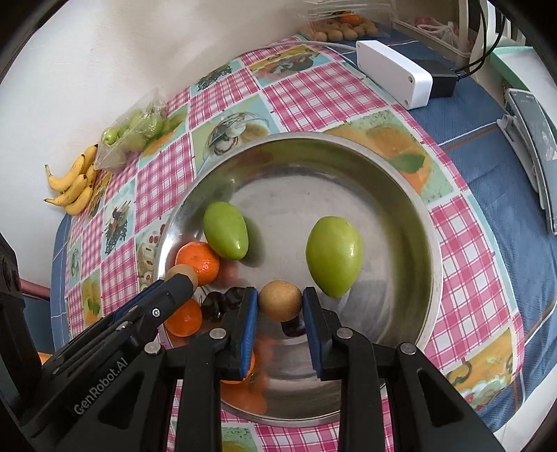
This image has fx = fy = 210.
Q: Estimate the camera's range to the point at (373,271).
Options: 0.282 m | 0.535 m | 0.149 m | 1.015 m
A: 0.149 m
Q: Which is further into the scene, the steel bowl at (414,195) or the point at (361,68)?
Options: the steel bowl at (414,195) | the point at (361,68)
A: the point at (361,68)
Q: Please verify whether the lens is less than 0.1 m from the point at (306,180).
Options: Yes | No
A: No
